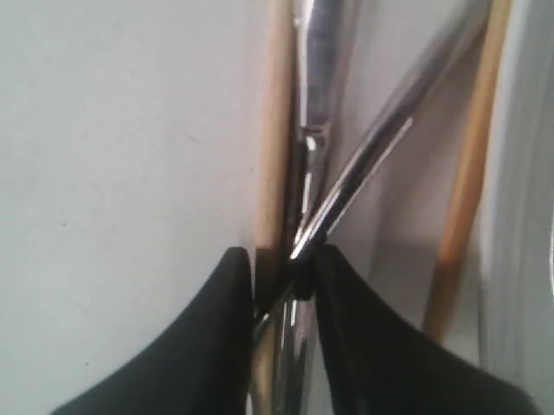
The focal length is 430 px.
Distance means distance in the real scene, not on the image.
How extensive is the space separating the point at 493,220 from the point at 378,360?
0.066 meters

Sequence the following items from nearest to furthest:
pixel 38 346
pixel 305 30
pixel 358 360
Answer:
pixel 358 360 → pixel 305 30 → pixel 38 346

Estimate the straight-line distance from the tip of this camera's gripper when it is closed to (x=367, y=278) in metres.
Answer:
0.028

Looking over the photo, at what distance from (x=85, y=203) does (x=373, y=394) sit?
0.302 feet

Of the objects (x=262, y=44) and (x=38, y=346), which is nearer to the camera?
(x=262, y=44)

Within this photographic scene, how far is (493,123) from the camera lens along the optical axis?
0.106 meters

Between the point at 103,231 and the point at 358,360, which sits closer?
the point at 358,360

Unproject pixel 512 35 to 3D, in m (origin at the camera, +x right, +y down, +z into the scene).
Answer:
(0.055, -0.036, 0.100)

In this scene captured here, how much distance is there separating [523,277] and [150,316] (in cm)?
10.8

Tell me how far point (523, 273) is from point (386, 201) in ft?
0.144

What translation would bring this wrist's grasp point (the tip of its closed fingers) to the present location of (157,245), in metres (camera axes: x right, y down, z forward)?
(-0.033, -0.016, 0.003)

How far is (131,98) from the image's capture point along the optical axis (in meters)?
0.110

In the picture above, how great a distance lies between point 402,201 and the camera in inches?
4.56

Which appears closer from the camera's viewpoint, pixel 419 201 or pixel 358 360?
pixel 358 360

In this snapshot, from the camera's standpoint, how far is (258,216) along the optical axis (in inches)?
4.57

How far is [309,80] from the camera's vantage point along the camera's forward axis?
106mm

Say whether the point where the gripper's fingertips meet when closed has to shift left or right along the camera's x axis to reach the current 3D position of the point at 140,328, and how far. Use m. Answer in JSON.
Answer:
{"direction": "left", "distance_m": 0.041}

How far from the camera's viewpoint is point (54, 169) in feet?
0.380

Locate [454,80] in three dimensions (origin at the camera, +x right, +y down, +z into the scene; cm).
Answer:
(4.4, -2.7, 10.6)

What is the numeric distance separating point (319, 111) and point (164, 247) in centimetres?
5.8

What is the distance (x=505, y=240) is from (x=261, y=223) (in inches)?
2.60

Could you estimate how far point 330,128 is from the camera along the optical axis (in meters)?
0.109

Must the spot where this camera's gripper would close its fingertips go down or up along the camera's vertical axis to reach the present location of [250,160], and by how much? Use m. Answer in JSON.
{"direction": "up", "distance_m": 0.040}

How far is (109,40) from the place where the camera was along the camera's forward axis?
106mm

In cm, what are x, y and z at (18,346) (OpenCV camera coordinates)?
(-8.0, 4.9, 13.4)

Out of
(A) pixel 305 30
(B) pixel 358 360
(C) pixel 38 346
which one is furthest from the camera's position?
(C) pixel 38 346

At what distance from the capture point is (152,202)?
0.119 m
